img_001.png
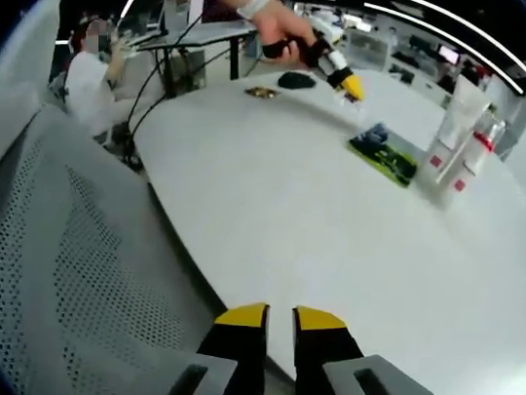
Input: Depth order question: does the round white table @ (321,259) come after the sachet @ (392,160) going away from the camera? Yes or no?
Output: No
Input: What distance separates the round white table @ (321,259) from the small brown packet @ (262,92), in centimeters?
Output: 38.1 cm
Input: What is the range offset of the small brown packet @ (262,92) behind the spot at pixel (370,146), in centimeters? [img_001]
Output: 12.0 cm
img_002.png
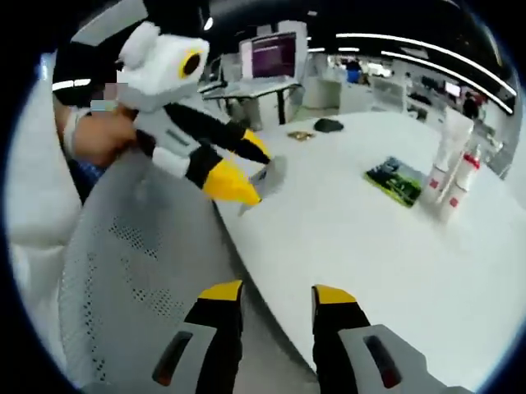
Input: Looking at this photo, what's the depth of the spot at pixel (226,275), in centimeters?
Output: 19.6 cm
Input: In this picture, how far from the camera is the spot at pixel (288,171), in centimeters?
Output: 33.8 cm
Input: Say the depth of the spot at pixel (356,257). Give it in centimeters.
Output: 19.3 cm
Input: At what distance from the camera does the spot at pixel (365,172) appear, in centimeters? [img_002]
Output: 30.8 cm
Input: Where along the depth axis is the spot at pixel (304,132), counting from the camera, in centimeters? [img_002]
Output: 47.9 cm
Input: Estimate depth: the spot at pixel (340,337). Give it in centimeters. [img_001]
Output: 6.9 cm
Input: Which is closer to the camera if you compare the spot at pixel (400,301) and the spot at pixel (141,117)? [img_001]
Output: The spot at pixel (400,301)
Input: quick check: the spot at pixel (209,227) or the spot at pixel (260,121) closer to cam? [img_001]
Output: The spot at pixel (209,227)
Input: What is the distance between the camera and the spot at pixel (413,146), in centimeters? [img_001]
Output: 32.2 cm
